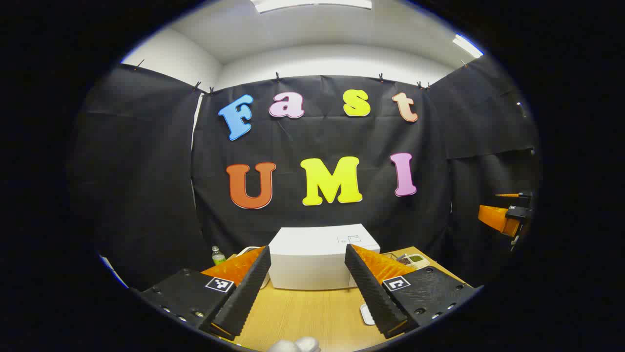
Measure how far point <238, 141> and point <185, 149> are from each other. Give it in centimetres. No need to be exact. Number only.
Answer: 35
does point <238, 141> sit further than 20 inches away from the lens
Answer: Yes.
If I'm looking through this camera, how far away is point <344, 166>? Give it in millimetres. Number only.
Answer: 832
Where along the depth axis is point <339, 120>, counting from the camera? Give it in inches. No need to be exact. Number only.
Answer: 33
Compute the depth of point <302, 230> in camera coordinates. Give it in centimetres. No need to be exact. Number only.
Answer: 62
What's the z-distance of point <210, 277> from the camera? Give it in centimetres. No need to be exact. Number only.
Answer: 6
